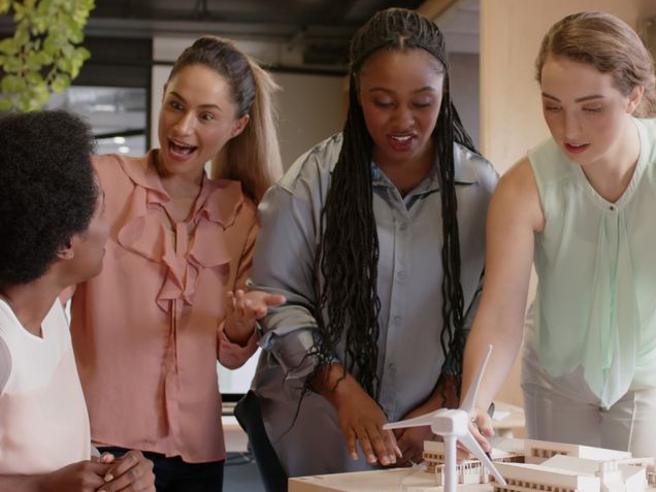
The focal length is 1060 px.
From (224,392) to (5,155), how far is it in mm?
2644

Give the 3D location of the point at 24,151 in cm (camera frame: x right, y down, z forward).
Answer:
(-44, -14, 157)

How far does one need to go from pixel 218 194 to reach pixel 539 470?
1084 millimetres

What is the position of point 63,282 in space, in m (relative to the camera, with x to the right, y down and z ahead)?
(-0.41, 0.06, 1.66)

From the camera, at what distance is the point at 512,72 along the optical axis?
4983 mm

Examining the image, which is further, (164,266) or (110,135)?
(110,135)

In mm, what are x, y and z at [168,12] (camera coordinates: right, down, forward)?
(-1102, -1616, 7412)

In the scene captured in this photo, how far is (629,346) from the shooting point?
205cm

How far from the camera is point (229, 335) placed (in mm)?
2067

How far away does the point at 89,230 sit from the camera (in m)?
1.66

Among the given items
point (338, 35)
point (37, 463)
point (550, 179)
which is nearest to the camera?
point (37, 463)

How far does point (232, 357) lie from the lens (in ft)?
6.89

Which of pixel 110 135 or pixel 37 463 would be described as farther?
pixel 110 135

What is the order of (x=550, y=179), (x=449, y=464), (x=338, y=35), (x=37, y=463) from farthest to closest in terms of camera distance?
(x=338, y=35) > (x=550, y=179) > (x=37, y=463) > (x=449, y=464)

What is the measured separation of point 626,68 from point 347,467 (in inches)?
36.1

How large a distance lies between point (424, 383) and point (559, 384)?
11.7 inches

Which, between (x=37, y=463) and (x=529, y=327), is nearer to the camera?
(x=37, y=463)

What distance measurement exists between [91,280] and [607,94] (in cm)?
104

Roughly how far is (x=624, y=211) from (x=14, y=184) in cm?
111

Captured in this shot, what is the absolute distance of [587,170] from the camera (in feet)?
6.63

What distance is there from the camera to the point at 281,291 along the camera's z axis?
2019 mm

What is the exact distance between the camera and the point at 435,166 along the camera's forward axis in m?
2.08

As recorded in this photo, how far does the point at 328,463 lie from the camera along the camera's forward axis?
2043 millimetres
